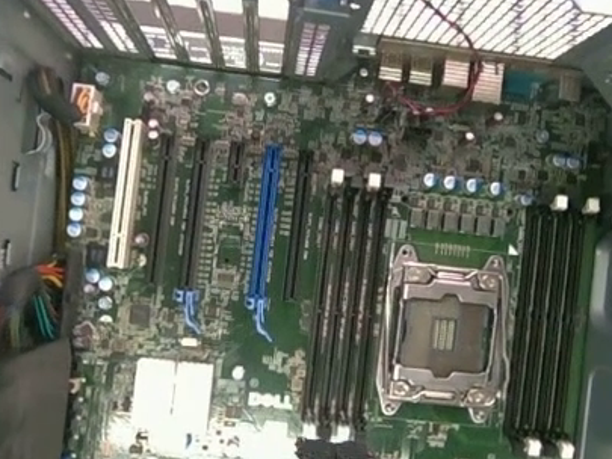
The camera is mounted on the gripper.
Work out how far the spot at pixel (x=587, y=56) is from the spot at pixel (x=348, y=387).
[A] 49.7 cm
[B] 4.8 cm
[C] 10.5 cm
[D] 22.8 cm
[D] 22.8 cm
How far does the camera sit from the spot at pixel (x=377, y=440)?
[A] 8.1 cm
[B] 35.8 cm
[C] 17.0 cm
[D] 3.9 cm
[B] 35.8 cm
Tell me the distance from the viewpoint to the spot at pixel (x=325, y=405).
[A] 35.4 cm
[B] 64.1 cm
[A] 35.4 cm
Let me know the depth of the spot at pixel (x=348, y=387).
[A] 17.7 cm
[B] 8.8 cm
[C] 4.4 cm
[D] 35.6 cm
[D] 35.6 cm
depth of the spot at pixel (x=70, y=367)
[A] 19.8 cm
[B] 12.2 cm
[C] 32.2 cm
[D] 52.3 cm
[C] 32.2 cm
